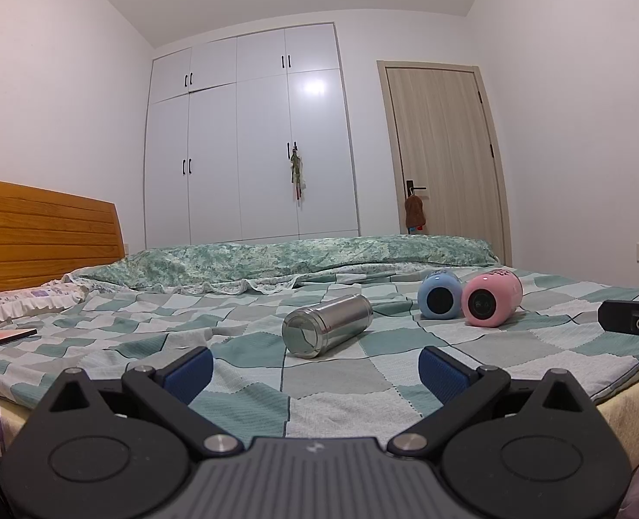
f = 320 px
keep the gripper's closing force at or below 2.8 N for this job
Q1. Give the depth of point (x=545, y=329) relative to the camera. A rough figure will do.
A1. 0.35 m

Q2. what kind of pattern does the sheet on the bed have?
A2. a patchwork of checks

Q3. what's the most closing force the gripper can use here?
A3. the gripper can use up to 2.8 N of closing force.

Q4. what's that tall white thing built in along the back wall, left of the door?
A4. a wardrobe

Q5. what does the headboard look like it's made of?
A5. wood

